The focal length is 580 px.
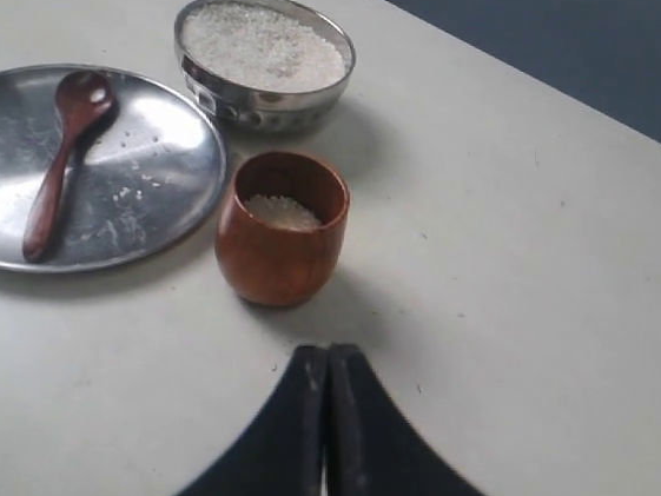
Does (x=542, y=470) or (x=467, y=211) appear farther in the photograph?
(x=467, y=211)

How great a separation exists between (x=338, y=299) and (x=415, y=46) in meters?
0.362

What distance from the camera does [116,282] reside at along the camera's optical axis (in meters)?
0.349

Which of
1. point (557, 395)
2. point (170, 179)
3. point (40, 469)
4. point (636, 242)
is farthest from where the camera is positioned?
point (636, 242)

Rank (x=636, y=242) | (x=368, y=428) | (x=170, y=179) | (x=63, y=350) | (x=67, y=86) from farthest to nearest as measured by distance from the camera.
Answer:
(x=636, y=242)
(x=67, y=86)
(x=170, y=179)
(x=63, y=350)
(x=368, y=428)

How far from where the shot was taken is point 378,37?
61.9 cm

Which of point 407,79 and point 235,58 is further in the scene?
point 407,79

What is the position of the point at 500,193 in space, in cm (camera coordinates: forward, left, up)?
(48.4, -14.2, 4.5)

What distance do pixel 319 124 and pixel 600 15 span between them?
0.491 m

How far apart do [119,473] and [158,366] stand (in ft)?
0.187

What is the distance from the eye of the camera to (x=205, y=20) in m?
0.453

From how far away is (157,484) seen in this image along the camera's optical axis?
282mm

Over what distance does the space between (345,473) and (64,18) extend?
55.6 cm

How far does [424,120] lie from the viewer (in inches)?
20.97

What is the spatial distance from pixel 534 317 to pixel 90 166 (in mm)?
322

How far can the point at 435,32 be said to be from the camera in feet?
2.140

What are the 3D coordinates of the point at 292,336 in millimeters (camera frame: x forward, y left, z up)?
(350, 23, -53)

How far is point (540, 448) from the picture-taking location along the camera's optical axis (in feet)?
1.109

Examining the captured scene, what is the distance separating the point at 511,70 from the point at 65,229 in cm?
48.8

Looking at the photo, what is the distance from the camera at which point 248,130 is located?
437 mm

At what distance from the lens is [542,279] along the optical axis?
428mm

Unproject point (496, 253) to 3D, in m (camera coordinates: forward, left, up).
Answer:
(0.436, -0.125, -0.004)

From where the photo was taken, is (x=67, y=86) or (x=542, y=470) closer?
(x=542, y=470)
